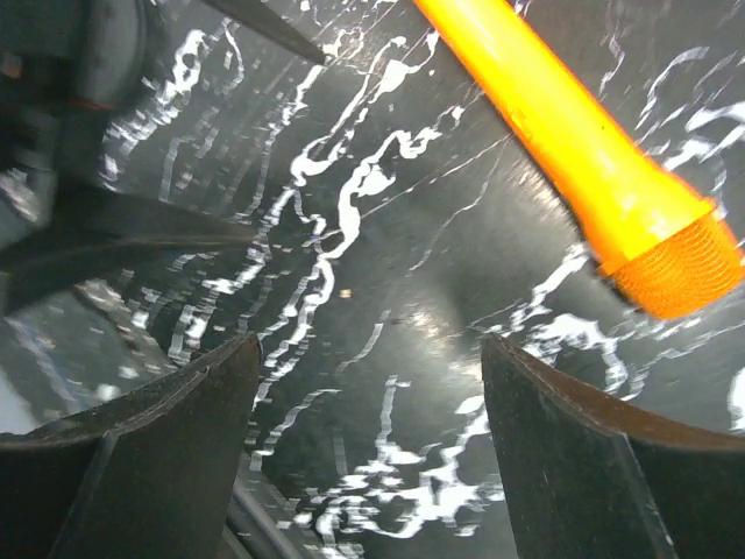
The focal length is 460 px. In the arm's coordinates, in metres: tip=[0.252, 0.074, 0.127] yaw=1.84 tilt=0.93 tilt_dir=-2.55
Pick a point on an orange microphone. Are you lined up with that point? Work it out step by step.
Orange microphone: at (658, 239)
Spot straight below the gripper: (451, 320)
Gap right in the picture ≈ 0.095 m
Gap up in the picture ≈ 0.038 m
Picture right, in the arm's axes = (cos(yaw), sin(yaw)) = (cos(1.84), sin(1.84)) = (-0.266, 0.964)
Picture up, in the arm's axes = (-sin(yaw), cos(yaw)) = (-0.964, -0.266)
Move = gap right × picture right + gap up × picture up = 0.095 × (-0.266, 0.964) + 0.038 × (-0.964, -0.266) = (-0.062, 0.081) m
New position = tip + move = (0.252, 0.074) + (-0.062, 0.081) = (0.190, 0.155) m
Distance to move = √((-0.062)² + 0.081²) = 0.102 m
Lined up (within 0.02 m)? 0.102 ≥ 0.02, so no
